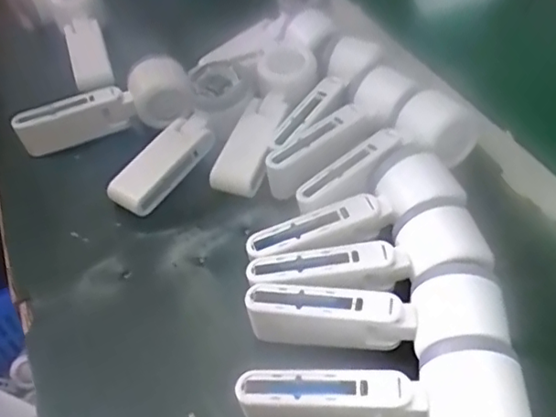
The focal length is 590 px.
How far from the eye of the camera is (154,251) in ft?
1.516

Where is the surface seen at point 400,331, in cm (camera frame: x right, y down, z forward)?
(7.8, 7.8, 37.3)

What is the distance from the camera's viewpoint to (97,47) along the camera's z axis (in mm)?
685

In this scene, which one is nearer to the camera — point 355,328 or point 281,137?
point 355,328

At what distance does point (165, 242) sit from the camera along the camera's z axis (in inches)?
18.43

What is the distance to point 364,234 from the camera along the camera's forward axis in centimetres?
43.0

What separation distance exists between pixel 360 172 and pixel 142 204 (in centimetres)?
17.7

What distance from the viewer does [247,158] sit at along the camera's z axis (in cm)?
48.7

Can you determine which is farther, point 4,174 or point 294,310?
point 4,174

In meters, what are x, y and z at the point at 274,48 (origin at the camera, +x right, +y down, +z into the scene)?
(-0.003, -0.146, 0.536)

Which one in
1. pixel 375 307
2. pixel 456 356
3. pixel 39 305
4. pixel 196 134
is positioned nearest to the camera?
pixel 456 356

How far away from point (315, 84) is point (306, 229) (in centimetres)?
15.9

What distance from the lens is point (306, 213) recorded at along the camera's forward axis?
431 mm

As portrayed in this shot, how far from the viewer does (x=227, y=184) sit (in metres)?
0.488

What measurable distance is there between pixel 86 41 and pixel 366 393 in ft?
1.610

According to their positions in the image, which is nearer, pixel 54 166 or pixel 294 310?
pixel 294 310

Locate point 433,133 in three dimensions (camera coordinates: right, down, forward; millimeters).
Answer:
(124, -60, 465)

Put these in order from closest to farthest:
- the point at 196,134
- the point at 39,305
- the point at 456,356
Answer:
the point at 456,356, the point at 39,305, the point at 196,134

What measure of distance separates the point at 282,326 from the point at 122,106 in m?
0.253

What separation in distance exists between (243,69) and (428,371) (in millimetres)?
300

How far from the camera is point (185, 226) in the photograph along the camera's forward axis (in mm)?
484

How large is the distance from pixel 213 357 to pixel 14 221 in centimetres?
24.1

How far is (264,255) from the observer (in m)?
0.412
